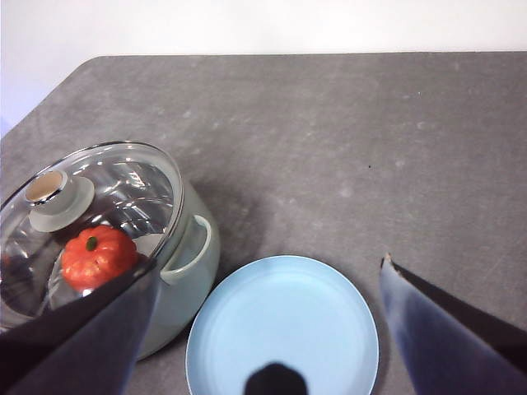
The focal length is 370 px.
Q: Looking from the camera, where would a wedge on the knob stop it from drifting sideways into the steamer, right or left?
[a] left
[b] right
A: b
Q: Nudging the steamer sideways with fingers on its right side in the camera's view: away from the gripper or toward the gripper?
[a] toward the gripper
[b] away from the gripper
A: b
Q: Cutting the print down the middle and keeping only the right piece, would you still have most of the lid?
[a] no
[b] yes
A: a
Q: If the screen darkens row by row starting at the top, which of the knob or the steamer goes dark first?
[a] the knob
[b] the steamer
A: a
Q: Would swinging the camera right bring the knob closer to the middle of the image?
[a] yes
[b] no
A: b
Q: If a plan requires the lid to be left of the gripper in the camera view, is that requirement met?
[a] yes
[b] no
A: a
